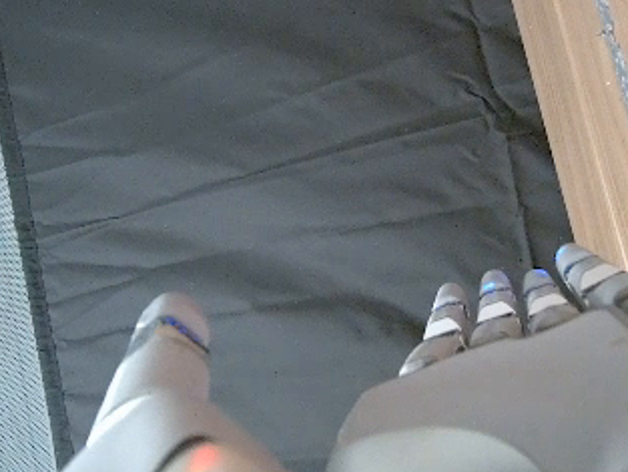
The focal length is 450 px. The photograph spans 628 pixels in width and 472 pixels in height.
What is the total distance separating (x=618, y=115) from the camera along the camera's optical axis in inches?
10.60

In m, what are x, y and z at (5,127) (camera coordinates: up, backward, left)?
(0.167, -0.879, 0.494)

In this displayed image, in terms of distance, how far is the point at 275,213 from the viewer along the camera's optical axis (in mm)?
679

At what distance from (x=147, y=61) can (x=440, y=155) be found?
0.48m

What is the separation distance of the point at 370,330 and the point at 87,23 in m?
0.64

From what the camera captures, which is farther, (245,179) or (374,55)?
(245,179)

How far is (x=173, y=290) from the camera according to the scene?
29.56 inches

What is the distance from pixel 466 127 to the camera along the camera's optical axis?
563 millimetres

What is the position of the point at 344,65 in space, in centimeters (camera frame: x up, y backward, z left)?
(22.2, -63.5, -4.6)

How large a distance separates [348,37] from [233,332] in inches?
16.85

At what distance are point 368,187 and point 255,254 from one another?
192 millimetres

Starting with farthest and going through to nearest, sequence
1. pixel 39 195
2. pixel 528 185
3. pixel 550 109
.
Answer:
pixel 39 195
pixel 528 185
pixel 550 109

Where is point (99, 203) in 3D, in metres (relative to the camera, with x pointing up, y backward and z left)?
(0.047, -0.802, 0.324)

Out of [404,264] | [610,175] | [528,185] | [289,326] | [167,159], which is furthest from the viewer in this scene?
[167,159]

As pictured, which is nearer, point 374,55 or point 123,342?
point 374,55

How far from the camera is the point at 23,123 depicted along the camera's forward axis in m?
0.86

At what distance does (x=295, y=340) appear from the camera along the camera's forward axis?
66.8cm

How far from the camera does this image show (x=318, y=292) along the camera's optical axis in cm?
65.4

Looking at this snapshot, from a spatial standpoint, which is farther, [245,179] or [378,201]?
[245,179]

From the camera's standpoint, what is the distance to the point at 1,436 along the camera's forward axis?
62.05 inches

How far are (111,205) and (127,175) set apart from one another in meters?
0.05

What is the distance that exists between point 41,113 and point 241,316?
1.522 ft

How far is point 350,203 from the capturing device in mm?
632
